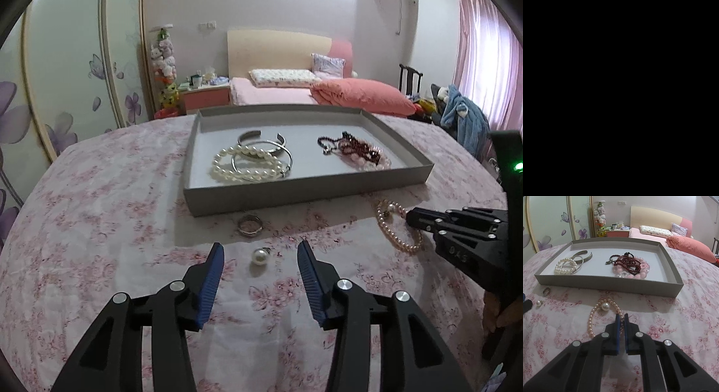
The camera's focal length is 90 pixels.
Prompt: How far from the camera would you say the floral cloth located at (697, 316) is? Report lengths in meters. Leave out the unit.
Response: 0.124

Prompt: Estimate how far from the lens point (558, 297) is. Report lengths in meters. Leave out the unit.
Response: 0.153

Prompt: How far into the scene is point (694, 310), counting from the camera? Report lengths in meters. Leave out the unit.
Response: 0.133

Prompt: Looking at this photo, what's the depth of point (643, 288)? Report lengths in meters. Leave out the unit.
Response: 0.143

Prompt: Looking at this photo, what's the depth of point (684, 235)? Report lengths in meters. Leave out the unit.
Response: 1.408

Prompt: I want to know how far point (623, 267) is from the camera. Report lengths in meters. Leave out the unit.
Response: 0.188

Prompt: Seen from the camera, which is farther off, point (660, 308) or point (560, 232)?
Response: point (560, 232)

